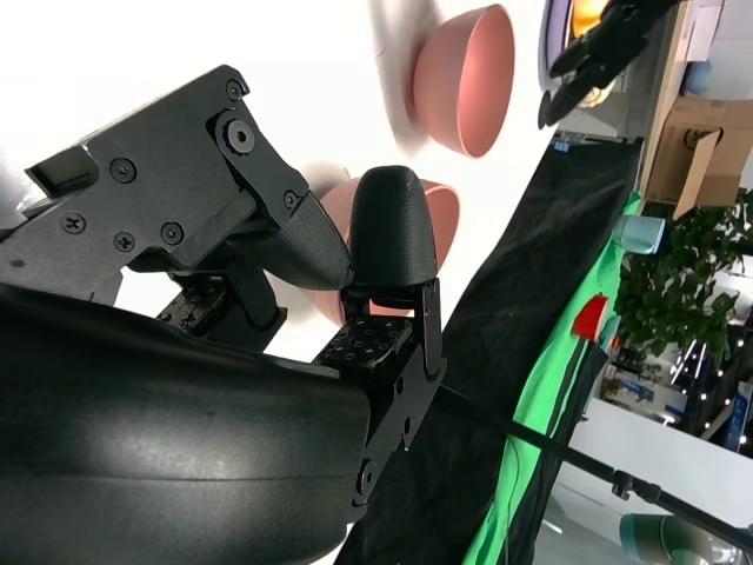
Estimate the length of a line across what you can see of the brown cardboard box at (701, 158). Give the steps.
Actual size: about 34.3 cm
Opposite edges: (687, 211), (717, 100)
Size in the image = sqrt((717 - 687)^2 + (211 - 100)^2) = 115 px
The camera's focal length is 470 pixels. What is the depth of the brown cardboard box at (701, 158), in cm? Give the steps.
Depth = focal length * actual size / size in the image = 470 * 34.3 / 115 = 140.2 cm
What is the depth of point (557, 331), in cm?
84.9
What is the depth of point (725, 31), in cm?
136.9
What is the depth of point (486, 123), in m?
0.428
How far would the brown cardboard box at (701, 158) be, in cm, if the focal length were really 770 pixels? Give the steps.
Depth = focal length * actual size / size in the image = 770 * 34.3 / 115 = 229.7 cm
